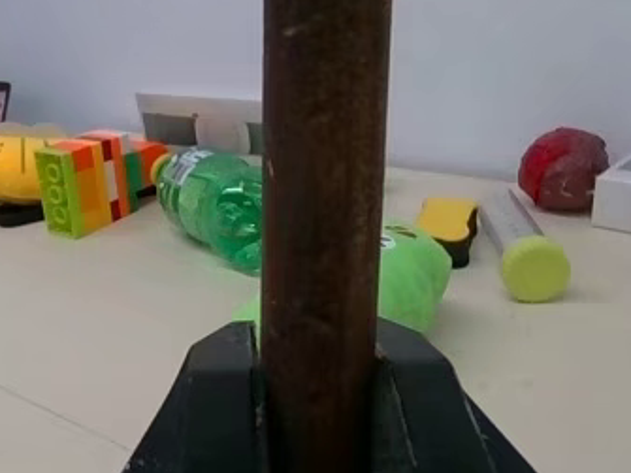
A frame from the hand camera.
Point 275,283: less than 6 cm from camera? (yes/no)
no

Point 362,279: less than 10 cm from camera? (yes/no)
yes

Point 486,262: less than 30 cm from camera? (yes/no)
no

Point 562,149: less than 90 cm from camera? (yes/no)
yes

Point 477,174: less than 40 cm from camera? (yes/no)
no

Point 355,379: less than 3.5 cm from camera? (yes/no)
no

